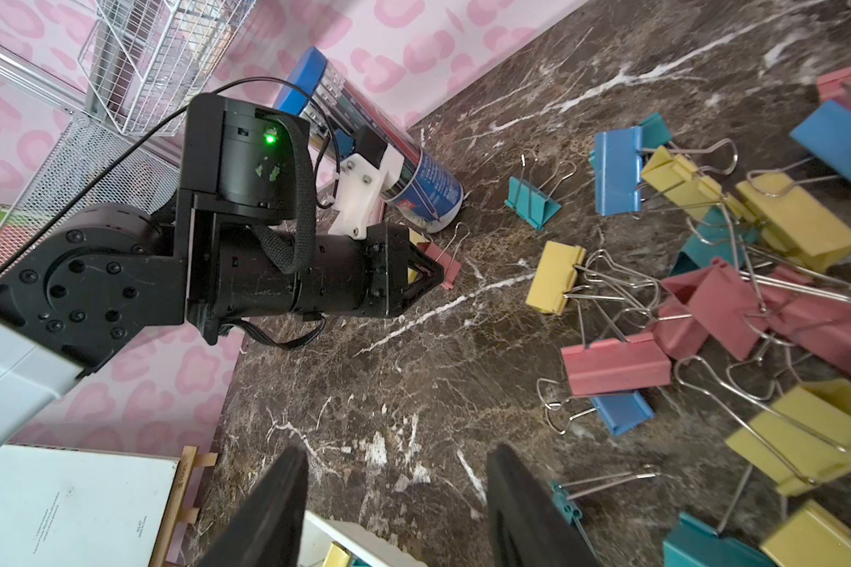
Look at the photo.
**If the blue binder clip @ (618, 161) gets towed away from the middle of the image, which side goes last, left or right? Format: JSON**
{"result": "left"}

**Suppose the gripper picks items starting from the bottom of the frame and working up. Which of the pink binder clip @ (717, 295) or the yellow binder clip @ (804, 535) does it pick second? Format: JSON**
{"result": "the pink binder clip"}

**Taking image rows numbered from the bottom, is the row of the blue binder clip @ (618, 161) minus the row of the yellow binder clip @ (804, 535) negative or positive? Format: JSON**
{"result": "positive"}

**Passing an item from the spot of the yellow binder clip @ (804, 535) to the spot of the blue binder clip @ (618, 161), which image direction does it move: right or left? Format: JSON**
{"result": "left"}

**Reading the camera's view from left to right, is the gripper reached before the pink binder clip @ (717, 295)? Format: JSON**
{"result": "yes"}

